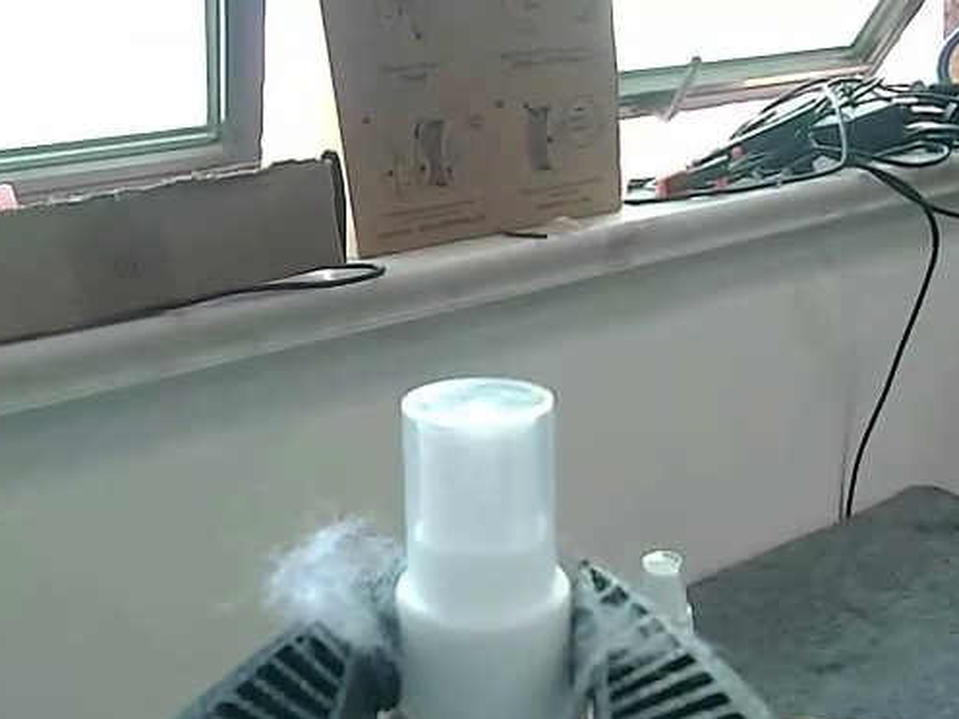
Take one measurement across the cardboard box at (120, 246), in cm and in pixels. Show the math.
True size ≈ 5.1 cm
Edge pixels: (111, 191), (133, 315)
Apparent size = √((133 - 111)² + (315 - 191)²) = 126 px
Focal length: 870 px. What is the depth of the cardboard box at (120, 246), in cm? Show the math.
Depth = focal length × true size / apparent size = 870 × 5.1 / 126 = 35.2 cm
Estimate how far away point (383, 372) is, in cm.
46.2
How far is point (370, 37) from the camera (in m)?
0.444
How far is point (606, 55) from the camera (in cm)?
49.7
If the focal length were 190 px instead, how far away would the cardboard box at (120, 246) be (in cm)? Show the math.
Depth = focal length × true size / apparent size = 190 × 5.1 / 126 = 7.7 cm
